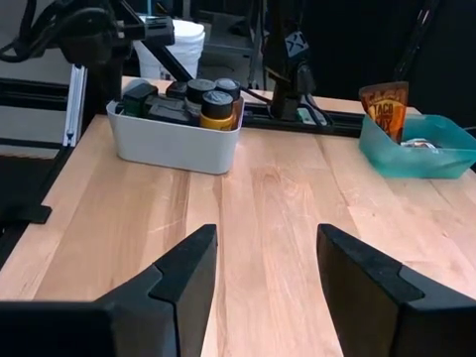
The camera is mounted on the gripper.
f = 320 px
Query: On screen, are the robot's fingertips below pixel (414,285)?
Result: no
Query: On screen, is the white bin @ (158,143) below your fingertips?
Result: no
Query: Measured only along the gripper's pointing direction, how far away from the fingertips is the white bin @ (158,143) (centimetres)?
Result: 34.2
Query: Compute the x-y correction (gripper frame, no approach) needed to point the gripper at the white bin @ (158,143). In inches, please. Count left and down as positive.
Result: 4.8, 2.1
